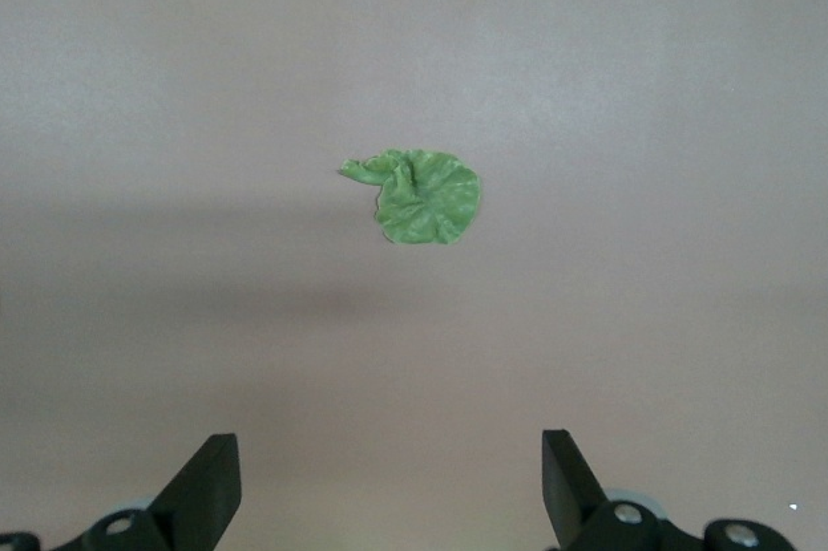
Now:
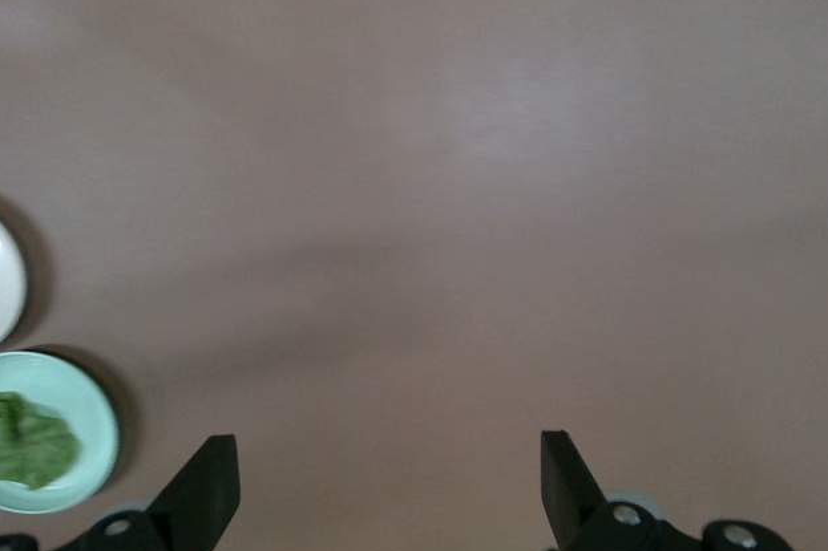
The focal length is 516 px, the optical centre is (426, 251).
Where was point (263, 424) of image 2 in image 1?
[97, 339]
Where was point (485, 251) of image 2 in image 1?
[351, 205]
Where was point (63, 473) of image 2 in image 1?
out of view
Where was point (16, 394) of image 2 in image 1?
out of view
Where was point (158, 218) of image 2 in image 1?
[9, 100]
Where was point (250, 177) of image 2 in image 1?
[114, 76]
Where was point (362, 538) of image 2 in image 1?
hidden
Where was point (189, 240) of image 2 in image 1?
[40, 132]
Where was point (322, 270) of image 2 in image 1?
[178, 191]
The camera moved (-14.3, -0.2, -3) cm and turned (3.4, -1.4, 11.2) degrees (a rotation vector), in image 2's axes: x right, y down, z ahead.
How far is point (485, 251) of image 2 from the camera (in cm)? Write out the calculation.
In image 1: (351, 205)
Lens distortion: small
Corrected for the turn = (351, 205) rotated by (-3.4, 1.4, -11.2) degrees = (359, 250)
Parallax in x = 359 - 485 = -126 px
Pixels from centre = 359 - 426 = -67 px
Depth = (focal length × move right - pixels from centre × move ahead) / parallax = (516 × (-14.3) - (-67) × (-3)) / (-126) = (-7378.8 - 201) / (-126) = -7579.8 / (-126) = 60.2 cm
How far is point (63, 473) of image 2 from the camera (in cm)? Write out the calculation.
In image 1: out of view, so can't triangulate
Depth ≈ 60.8 cm
